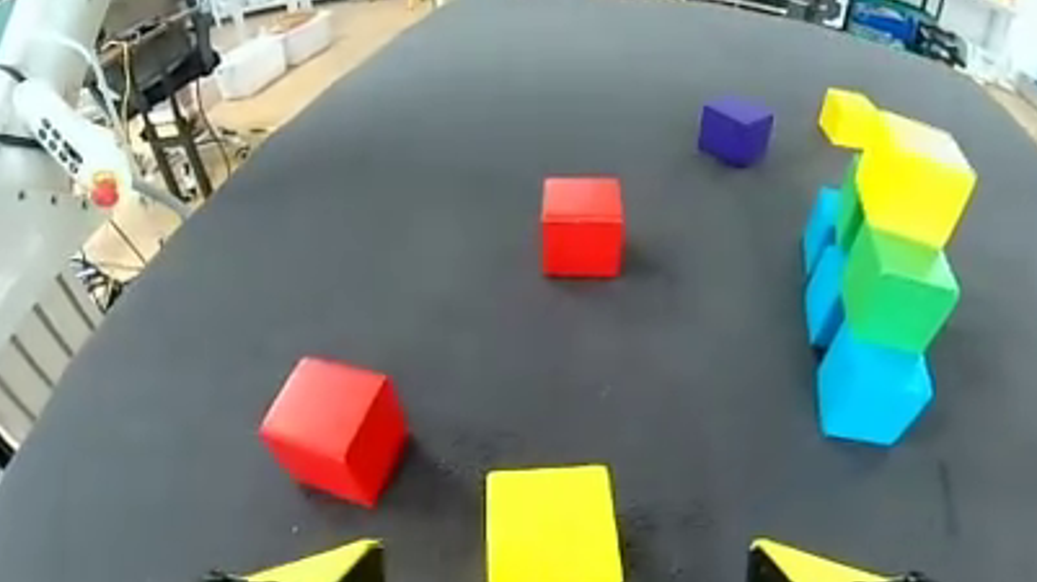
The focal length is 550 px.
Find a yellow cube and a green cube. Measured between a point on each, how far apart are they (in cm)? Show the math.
Yellow cube: pixel (554, 541), depth ≈ 11.9 cm
Green cube: pixel (898, 283), depth ≈ 14.2 cm
Offset in the image plane ≈ 11.8 cm
Depth offset = 14.2 - 11.9 = 2.3 cm
Distance = √(offset in the image plane² + depth offset²) = √(11.8² + 2.3²) = 12.0 cm
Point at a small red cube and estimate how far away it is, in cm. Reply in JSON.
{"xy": [337, 433], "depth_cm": 13.4}
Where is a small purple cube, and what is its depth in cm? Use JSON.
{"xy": [733, 122], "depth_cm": 26.9}
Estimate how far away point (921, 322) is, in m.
0.149
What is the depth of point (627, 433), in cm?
17.4
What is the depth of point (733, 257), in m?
0.234
